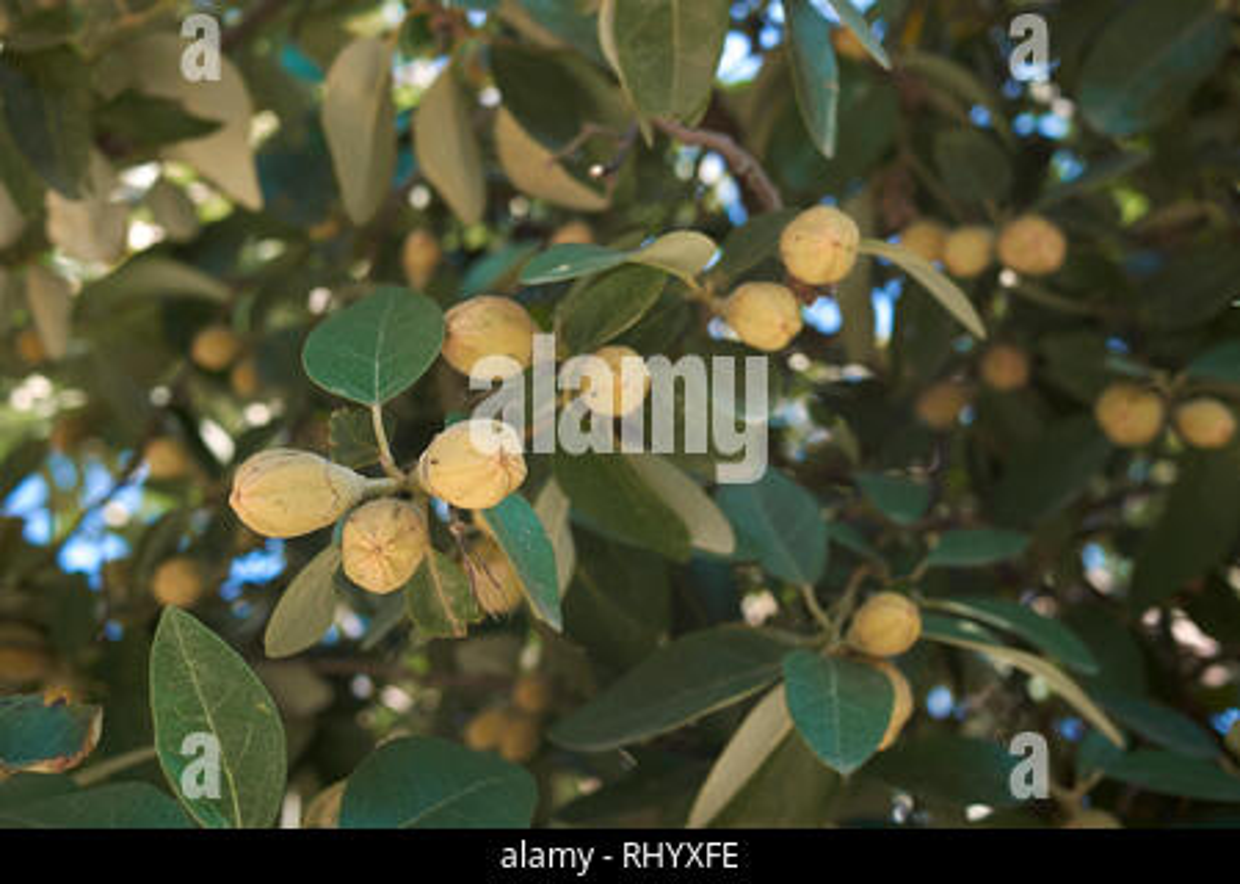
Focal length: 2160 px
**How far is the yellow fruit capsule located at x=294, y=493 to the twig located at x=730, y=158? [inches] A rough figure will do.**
6 in.

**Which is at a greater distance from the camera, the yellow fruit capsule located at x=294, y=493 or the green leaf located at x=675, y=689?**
The green leaf.

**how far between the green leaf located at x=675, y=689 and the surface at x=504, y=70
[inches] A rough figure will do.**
7 in.

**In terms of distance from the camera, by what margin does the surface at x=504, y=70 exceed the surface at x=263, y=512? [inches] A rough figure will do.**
7 in.

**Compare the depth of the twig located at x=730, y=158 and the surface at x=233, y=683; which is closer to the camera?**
The surface at x=233, y=683.

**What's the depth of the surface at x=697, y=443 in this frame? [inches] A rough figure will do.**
18 in.

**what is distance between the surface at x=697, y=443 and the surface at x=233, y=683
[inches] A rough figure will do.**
5 in.

